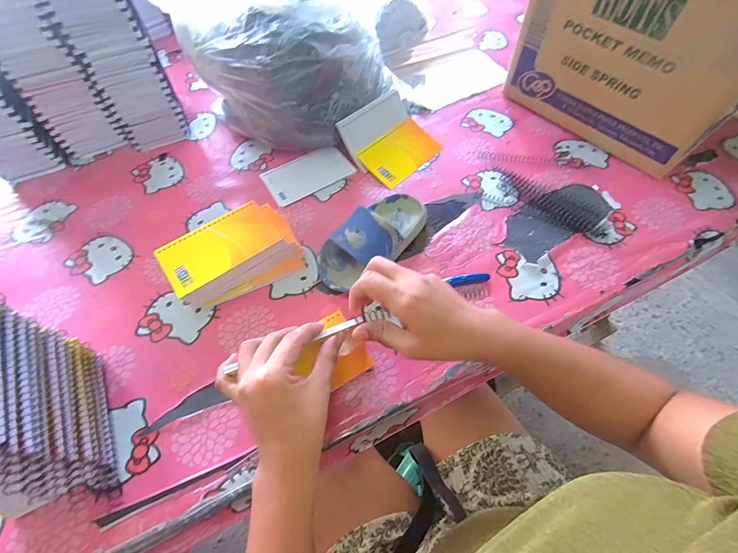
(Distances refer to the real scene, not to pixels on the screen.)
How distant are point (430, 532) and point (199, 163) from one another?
0.634 metres

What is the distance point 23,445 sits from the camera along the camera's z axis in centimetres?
25.8

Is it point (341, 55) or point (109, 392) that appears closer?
point (109, 392)

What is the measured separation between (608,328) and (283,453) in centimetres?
115.3

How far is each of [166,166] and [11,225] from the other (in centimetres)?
22.8

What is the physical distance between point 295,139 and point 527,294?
404mm

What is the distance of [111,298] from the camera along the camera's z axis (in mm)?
454

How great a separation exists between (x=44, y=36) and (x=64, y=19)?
0.046 metres

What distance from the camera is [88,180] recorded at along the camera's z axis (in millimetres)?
572

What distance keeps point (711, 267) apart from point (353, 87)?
1.689m

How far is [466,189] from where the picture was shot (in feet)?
1.762

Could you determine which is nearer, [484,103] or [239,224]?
[239,224]

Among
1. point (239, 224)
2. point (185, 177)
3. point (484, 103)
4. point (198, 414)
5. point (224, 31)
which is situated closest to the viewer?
point (198, 414)

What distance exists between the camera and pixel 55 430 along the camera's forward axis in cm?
29.5

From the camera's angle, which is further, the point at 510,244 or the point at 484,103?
the point at 484,103

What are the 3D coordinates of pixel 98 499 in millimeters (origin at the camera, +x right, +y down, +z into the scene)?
(-254, 210, 335)

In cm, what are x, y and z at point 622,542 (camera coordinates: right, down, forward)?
(13.1, 13.7, 18.4)

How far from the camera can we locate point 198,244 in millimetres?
422

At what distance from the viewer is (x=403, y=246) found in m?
0.458

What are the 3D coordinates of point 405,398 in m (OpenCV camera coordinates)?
(0.039, 0.130, 0.380)

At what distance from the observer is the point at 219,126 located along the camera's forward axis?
64.1cm

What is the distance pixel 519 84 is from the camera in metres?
0.624

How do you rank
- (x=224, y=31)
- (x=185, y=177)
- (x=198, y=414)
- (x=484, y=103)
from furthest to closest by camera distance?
(x=484, y=103), (x=185, y=177), (x=224, y=31), (x=198, y=414)
